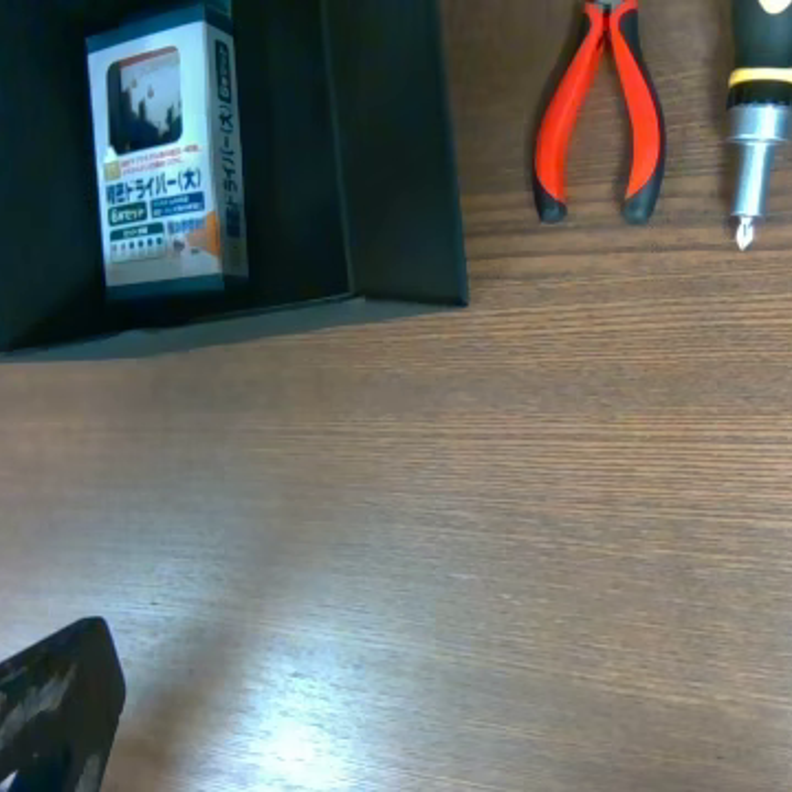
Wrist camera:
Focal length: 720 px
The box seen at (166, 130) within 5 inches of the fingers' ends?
No.

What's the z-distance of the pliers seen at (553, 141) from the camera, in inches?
11.1 inches.

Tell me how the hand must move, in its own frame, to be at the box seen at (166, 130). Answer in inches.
Left 6.3 inches, up 1.8 inches, forward 11.3 inches.

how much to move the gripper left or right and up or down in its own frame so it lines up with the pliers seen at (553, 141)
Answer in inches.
Right 0.8 inches, up 1.8 inches.

